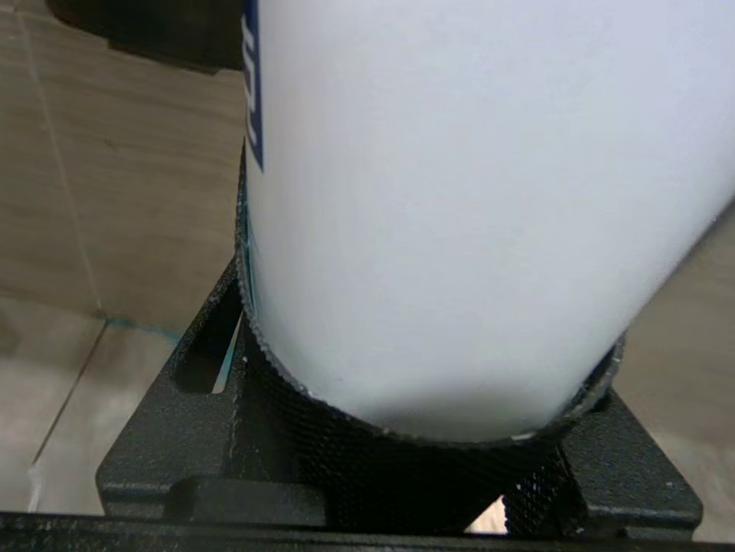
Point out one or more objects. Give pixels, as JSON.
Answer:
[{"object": "white cylinder", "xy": [446, 214]}]

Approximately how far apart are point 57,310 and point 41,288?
0.115ft

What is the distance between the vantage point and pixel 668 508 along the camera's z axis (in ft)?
0.239

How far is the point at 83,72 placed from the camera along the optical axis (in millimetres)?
265

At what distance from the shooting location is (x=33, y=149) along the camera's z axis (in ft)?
1.015

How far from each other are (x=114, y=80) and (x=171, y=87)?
34 mm

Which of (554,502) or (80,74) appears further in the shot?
(80,74)

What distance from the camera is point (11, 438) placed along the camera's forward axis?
38.5 cm

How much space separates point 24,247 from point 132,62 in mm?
229

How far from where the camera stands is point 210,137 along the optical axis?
290 mm

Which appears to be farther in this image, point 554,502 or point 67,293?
point 67,293

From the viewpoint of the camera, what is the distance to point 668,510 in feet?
0.239

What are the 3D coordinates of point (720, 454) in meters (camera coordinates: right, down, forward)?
(0.337, 0.171, 0.494)

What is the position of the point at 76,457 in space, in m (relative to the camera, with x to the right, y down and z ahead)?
(-0.245, 0.153, 0.389)

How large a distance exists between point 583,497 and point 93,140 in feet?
1.080

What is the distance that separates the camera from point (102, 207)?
341 mm

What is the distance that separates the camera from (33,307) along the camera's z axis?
457 millimetres
